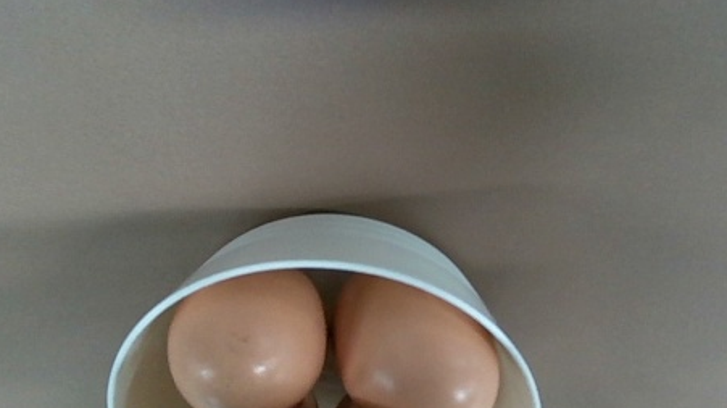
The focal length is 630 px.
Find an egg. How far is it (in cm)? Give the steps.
Pixel: (247, 334)
Opposite edges: (170, 365), (327, 334)
Span in the image = sqrt((327 - 170)**2 + (365 - 334)**2) = 160 px
True span ~ 4.1 cm
Depth = focal length * true span / span in the image = 630 * 4.1 / 160 = 16.1 cm
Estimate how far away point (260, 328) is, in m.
0.154
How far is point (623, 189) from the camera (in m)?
0.184
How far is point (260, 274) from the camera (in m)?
0.161
